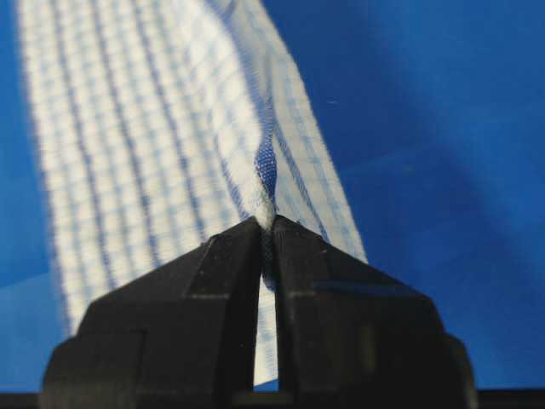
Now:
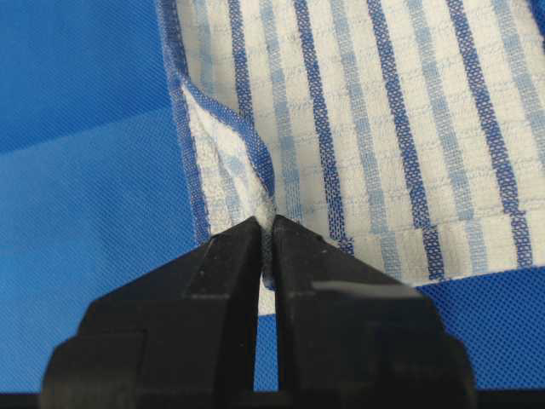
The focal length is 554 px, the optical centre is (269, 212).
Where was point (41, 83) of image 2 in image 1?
out of view
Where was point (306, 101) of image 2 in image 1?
[146, 262]
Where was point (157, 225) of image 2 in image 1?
[36, 366]
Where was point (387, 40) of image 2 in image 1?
[201, 215]
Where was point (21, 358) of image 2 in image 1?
out of view
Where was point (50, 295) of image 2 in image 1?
out of view
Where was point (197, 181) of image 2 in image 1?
[65, 328]
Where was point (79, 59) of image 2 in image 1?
out of view
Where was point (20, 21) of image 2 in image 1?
out of view
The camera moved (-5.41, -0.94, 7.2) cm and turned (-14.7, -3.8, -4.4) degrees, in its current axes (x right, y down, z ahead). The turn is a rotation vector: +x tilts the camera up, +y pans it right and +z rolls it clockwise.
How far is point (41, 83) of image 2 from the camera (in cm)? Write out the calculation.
Match in image 1: out of view, so can't triangulate
Depth ≈ 23.5 cm
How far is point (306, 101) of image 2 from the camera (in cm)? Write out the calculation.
Match in image 1: (146, 262)
Lens distortion: small
Without the rotation = (146, 262) rotated by (14.7, 3.8, 4.4) degrees = (185, 111)
Shift in x = 185 − 306 = -121 px
Pixels from centre = 185 − 269 = -84 px
Depth = (focal length × move right − pixels from centre × move ahead) ÷ shift = (554 × (-5.41) − (-84) × 7.2) ÷ (-121) = (-2997.14 − (-604.8)) ÷ (-121) = -2392.34 ÷ (-121) = 19.8 cm
